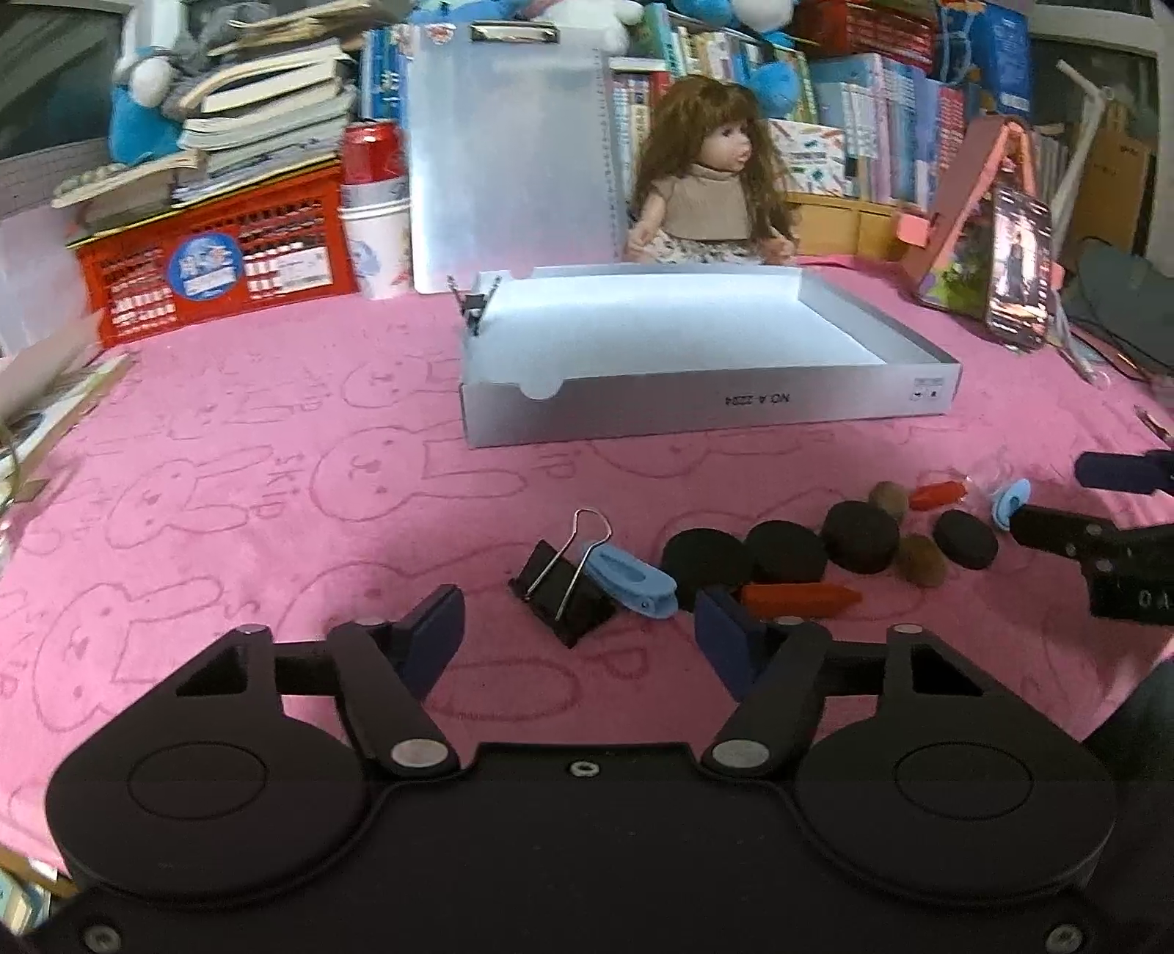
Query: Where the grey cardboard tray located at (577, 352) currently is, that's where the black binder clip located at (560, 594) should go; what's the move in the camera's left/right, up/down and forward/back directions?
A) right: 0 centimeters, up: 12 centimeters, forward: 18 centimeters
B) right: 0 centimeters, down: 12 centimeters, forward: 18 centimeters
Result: A
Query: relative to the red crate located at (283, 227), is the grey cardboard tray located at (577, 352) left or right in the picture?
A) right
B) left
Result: A
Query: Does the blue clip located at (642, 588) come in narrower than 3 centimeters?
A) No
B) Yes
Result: B
